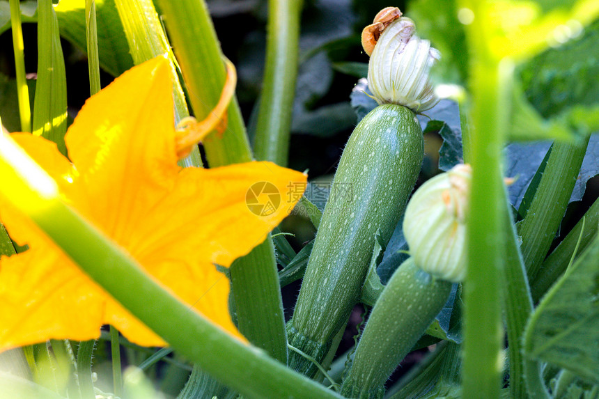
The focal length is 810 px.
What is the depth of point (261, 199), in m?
0.39
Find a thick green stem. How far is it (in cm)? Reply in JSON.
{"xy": [553, 196], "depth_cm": 46.7}
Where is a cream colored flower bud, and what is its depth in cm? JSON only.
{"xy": [439, 224], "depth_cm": 36.1}
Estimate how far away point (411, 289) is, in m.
0.38
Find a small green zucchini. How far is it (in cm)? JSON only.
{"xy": [354, 227], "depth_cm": 48.7}
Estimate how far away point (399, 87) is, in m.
0.49
